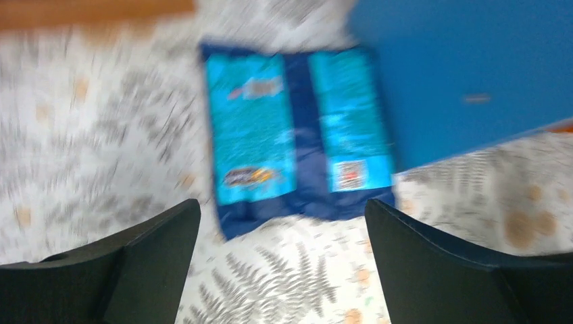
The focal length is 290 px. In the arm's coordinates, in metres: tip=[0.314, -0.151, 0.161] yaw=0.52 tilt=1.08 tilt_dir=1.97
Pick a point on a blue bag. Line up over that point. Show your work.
Blue bag: at (303, 162)
Spot straight below the gripper: (256, 211)
Error right in the image: about 0.041 m
Error up in the image: about 0.045 m
Image right, in the arm's axes = (cos(yaw), sin(yaw)) = (cos(0.52), sin(0.52)) = (0.868, 0.497)
Image up, in the arm's axes = (-sin(yaw), cos(yaw)) = (-0.497, 0.868)
Move = error right * image right + error up * image up = 0.041 * (0.868, 0.497) + 0.045 * (-0.497, 0.868) = (0.013, 0.059) m
Goal = tip + move = (0.314, -0.151) + (0.013, 0.059) = (0.327, -0.092) m
Distance to move = sqrt(0.013^2 + 0.059^2) = 0.060 m
Already lined up (within 0.02 m)? 0.060 >= 0.02, so no
